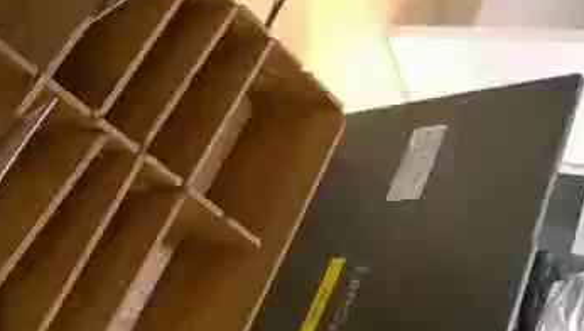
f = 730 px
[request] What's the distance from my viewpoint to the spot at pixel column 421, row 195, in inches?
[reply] 19.2 inches
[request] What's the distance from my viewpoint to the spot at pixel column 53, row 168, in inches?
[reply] 12.8 inches
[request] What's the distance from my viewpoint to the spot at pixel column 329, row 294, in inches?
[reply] 18.8 inches
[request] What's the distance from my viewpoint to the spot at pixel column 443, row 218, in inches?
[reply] 18.1 inches
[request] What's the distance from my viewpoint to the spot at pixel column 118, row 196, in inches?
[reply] 13.0 inches
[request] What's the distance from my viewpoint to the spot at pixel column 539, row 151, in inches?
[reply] 17.4 inches
